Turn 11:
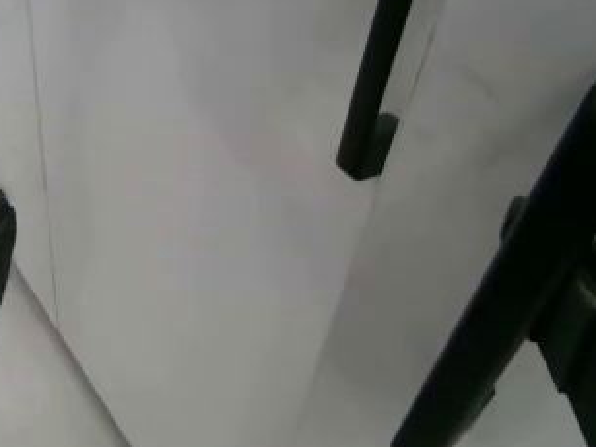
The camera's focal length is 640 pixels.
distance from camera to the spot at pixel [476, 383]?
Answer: 13.2 centimeters
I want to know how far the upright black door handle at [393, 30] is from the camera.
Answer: 18.1 centimeters
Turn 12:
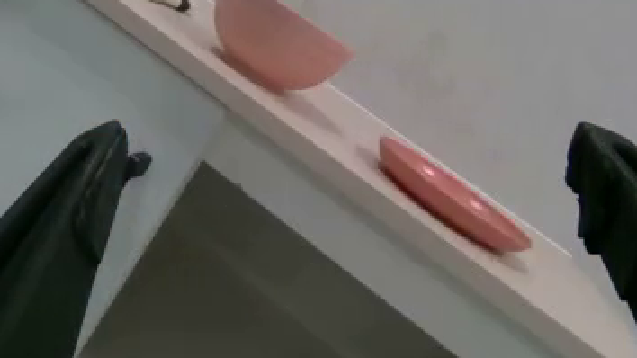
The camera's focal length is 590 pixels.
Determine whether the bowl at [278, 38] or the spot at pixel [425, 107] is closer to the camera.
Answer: the bowl at [278, 38]
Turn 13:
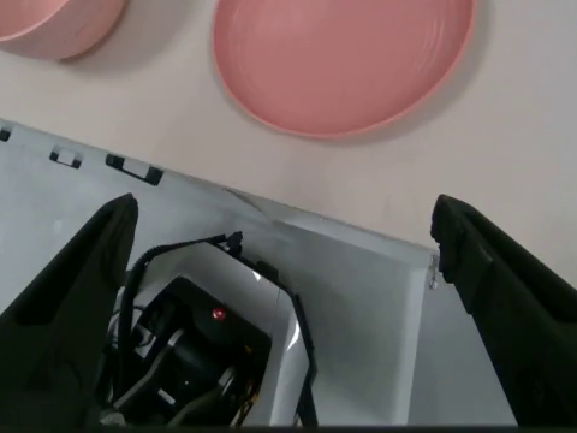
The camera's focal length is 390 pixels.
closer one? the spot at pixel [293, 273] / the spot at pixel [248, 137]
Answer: the spot at pixel [248, 137]
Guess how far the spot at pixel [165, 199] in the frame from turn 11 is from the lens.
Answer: 36.8 centimeters
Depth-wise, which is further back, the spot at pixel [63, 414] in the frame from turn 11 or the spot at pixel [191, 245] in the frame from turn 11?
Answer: the spot at pixel [63, 414] in the frame from turn 11
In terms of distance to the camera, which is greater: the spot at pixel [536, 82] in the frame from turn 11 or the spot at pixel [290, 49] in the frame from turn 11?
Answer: the spot at pixel [290, 49] in the frame from turn 11
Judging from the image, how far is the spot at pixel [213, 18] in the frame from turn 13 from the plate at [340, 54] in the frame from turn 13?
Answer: 9.4 centimeters
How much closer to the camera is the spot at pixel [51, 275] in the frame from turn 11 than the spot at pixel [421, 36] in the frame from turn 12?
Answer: 36.5 centimeters
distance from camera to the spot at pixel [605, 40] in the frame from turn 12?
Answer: 93.1 centimeters
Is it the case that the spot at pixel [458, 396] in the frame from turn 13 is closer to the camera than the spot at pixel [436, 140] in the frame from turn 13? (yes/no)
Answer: no
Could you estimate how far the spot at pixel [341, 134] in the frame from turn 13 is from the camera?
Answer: 24.9 centimeters
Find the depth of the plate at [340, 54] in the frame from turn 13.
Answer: 27.3 centimeters
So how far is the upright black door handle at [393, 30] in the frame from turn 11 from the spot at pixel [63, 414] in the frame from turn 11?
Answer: 70.8 centimeters
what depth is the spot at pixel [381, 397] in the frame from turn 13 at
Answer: 94.1 centimeters
